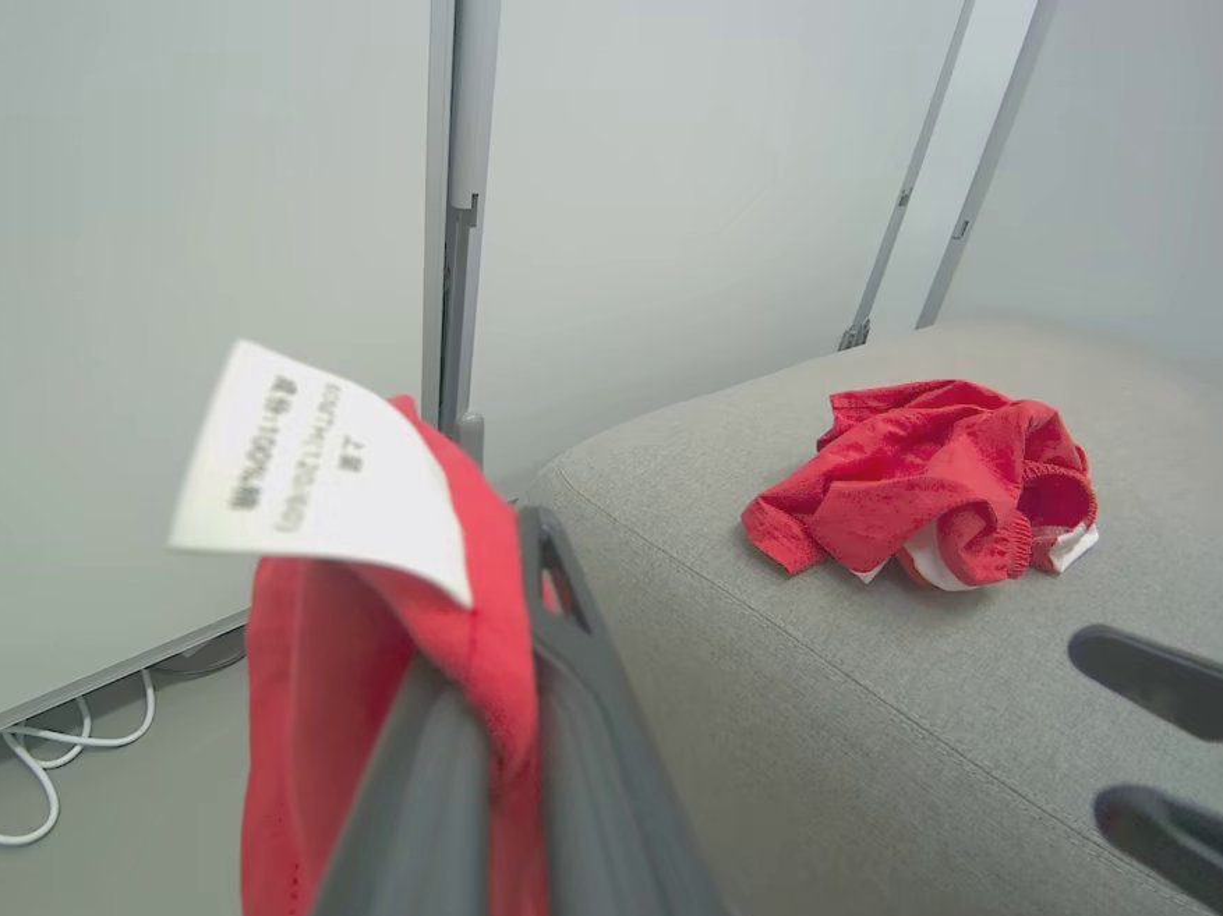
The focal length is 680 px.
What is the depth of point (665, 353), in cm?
106.5
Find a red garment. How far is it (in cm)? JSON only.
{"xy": [942, 483], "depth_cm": 38.0}
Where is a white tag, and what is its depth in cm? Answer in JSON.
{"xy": [315, 483], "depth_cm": 6.6}
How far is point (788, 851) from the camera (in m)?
0.418
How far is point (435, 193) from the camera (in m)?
0.673
